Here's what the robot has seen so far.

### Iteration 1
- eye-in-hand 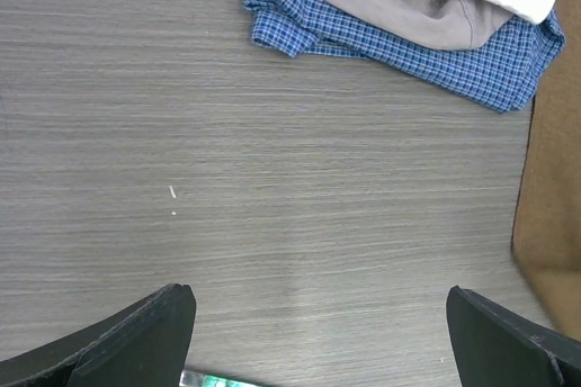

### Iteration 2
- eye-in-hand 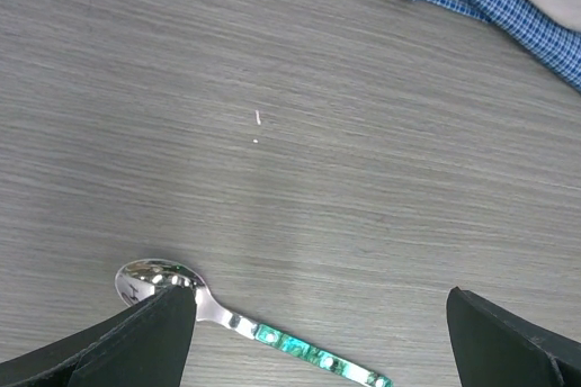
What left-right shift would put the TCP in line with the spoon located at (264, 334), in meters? Left by 0.04 m
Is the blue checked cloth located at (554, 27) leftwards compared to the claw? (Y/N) N

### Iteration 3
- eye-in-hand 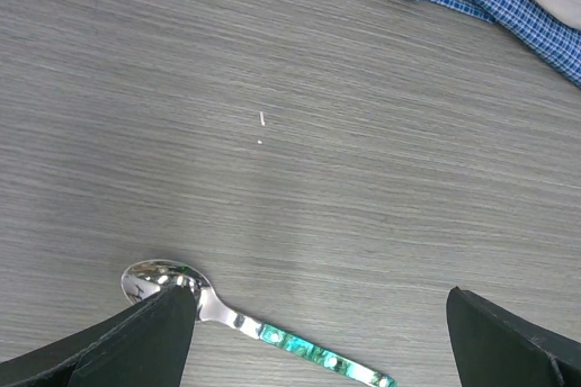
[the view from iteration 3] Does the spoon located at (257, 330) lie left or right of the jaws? Left
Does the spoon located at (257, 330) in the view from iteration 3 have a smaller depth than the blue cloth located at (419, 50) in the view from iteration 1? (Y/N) Y
